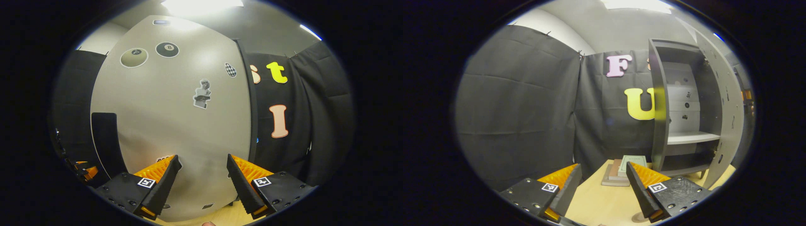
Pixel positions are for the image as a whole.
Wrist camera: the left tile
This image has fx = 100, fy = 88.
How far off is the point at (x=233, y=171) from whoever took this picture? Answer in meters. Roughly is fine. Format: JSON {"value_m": 0.11}
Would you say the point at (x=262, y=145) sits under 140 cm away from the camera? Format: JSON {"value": true}
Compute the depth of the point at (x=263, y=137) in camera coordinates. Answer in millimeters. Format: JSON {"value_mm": 652}
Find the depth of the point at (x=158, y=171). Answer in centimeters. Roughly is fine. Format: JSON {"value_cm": 9}
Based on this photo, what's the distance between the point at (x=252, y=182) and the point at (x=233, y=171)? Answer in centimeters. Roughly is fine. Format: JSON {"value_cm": 5}
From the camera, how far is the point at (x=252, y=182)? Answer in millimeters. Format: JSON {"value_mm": 62}
